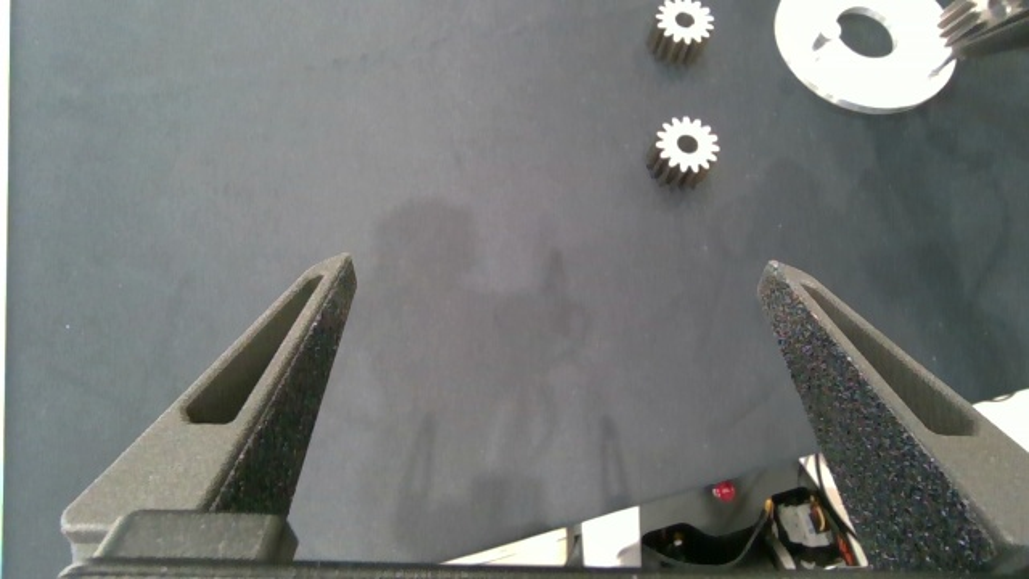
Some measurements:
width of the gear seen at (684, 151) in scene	4.0 cm.
